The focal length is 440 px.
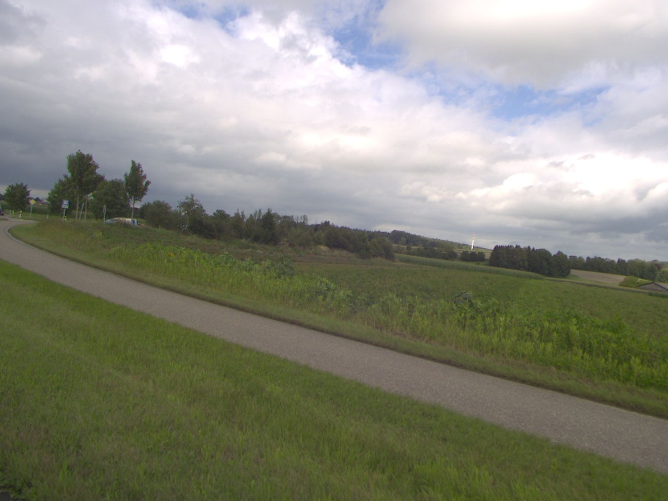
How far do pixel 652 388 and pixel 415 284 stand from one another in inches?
965

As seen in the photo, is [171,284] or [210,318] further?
[171,284]

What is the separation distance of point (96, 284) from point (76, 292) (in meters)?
2.30

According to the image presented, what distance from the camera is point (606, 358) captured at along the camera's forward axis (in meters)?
7.35

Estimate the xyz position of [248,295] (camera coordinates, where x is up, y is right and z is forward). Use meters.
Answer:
(-1.17, -2.29, 12.15)

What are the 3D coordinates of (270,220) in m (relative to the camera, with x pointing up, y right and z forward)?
(4.82, -10.54, 75.23)

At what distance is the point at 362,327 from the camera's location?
9228 millimetres

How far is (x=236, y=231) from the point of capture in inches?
2657

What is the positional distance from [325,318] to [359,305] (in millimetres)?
3113

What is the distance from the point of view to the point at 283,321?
9.67 metres

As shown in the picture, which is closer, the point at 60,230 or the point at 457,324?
the point at 457,324

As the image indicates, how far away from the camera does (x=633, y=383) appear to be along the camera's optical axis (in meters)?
6.80

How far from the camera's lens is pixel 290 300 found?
11.8 metres

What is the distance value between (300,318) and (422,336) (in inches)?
105

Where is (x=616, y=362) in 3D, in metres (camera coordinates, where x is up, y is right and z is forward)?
(-1.92, 5.04, 7.41)

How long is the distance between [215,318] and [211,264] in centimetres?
840

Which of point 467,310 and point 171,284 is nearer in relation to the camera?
point 467,310

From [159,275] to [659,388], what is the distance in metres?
13.9

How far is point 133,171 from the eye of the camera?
173ft

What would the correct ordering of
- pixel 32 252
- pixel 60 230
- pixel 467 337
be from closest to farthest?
1. pixel 467 337
2. pixel 32 252
3. pixel 60 230

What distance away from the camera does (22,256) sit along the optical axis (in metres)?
16.5

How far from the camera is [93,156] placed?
153ft

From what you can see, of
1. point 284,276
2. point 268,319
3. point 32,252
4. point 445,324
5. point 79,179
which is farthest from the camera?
point 79,179
